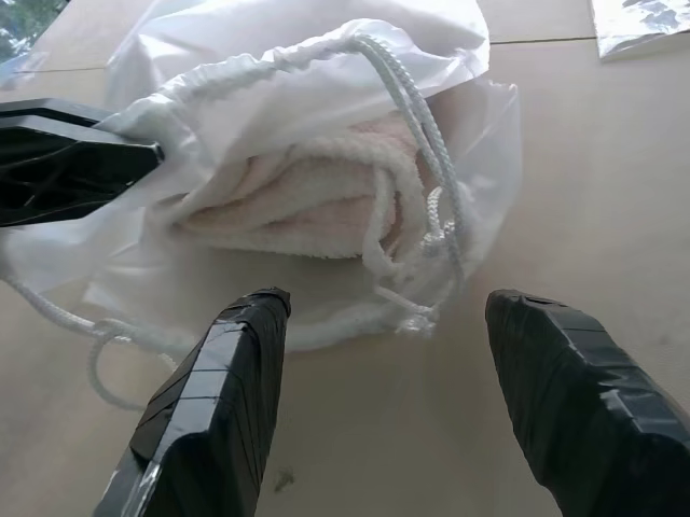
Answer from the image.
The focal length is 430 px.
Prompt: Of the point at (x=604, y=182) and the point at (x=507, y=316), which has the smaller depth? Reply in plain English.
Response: Comparing the point at (x=604, y=182) with the point at (x=507, y=316), the nearer to the camera is the point at (x=507, y=316).

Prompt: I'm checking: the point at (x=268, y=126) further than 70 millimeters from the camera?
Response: Yes

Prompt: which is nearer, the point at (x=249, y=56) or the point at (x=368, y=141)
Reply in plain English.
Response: Looking at the point at (x=249, y=56) and the point at (x=368, y=141), the camera sits closer to the point at (x=249, y=56).

